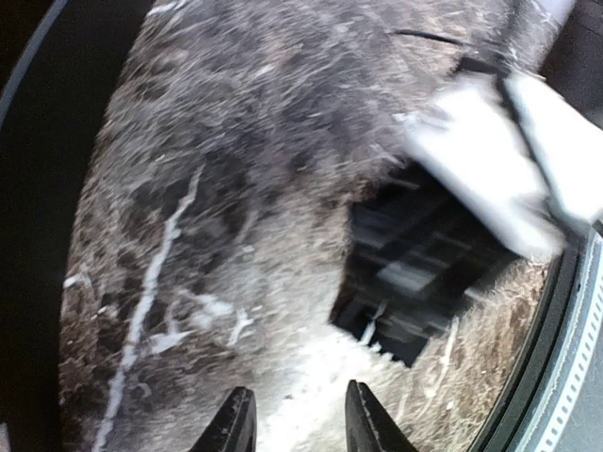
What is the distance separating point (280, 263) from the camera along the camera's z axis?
0.157 meters

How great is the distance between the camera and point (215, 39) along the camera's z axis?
0.561 ft

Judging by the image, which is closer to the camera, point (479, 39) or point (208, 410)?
point (208, 410)

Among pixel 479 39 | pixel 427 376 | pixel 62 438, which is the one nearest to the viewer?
pixel 62 438

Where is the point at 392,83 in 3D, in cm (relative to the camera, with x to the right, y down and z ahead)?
(6.7, -9.7, 19.6)

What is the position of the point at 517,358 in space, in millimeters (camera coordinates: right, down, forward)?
(165, 96, 184)

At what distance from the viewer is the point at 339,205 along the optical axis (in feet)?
0.557

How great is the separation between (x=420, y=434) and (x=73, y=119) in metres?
0.248

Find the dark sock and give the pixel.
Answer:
(415, 273)

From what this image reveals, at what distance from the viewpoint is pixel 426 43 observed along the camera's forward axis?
0.215m

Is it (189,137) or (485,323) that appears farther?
(485,323)

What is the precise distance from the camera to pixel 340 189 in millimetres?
171

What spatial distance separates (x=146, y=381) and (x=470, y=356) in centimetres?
18.8

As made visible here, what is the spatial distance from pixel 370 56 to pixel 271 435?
0.237m

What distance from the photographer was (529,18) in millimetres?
295

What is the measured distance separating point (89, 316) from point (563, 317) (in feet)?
1.121

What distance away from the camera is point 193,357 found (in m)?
0.138

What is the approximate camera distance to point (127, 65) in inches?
6.09
